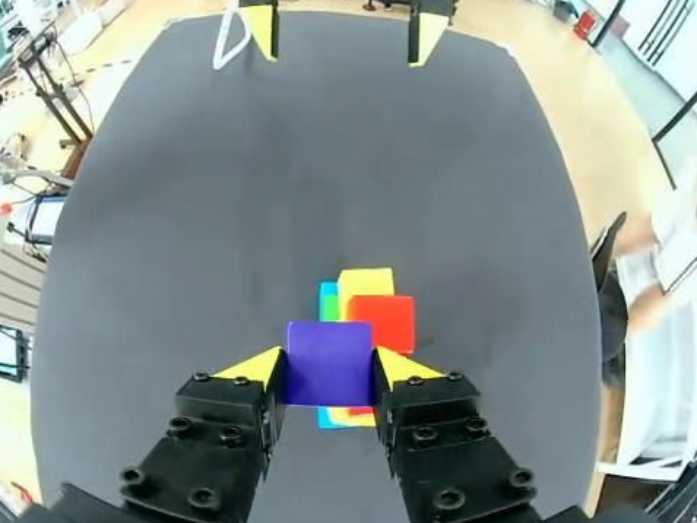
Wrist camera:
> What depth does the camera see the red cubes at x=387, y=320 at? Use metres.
0.149
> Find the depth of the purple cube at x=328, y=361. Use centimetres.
9.8
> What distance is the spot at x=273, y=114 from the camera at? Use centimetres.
32.6
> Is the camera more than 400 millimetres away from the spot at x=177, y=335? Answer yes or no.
No
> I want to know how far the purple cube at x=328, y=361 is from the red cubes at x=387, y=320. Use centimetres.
5.8
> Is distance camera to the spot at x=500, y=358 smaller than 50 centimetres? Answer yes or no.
Yes
